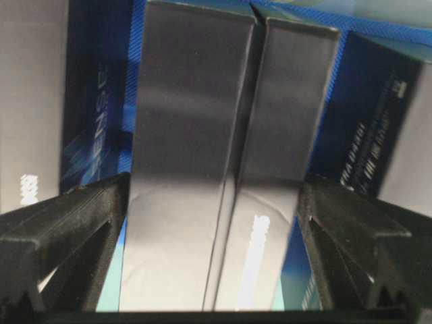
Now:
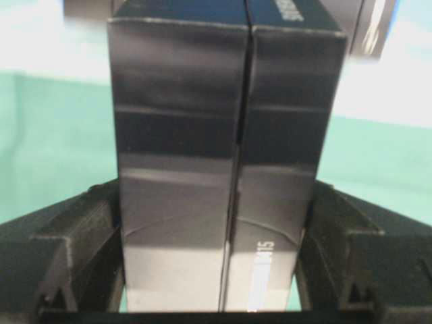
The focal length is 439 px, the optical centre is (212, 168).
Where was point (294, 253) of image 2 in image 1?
moved
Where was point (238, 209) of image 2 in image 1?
moved
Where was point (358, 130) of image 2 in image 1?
out of view
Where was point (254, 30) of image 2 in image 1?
moved
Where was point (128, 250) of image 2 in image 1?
moved
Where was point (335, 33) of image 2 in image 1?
moved
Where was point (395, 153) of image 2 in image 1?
out of view
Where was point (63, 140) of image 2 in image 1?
out of view
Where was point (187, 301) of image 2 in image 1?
out of view
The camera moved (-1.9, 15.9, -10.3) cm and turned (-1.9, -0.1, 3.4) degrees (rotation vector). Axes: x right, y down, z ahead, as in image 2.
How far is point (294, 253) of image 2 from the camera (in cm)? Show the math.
Match in image 1: it moved, so can't triangulate
Estimated depth: about 12.3 cm
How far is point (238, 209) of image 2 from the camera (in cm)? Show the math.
Match in image 1: it moved, so can't triangulate
Estimated depth: about 11.5 cm
